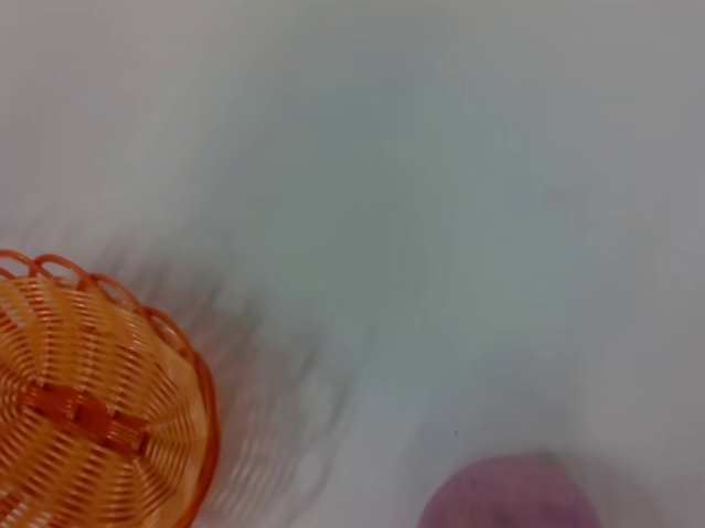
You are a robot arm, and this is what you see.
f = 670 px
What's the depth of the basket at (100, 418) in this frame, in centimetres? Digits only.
31.4
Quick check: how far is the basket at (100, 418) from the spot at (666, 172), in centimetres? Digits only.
27.1
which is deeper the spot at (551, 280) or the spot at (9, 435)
spot at (9, 435)
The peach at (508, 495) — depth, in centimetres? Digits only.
24.7
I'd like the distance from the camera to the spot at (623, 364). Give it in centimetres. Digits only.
25.6
